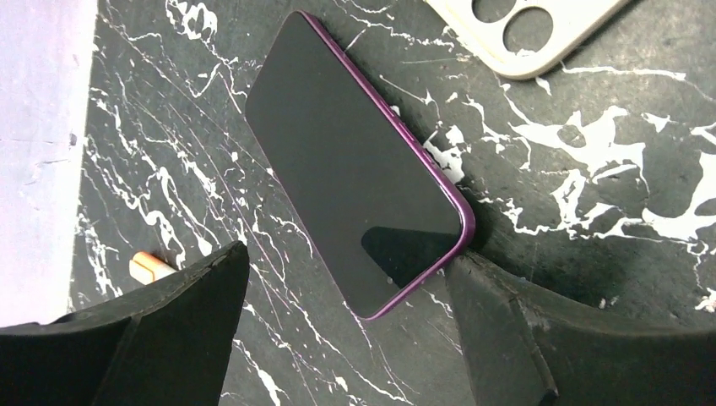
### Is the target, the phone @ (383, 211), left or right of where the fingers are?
right

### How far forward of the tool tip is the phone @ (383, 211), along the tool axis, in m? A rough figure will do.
0.01

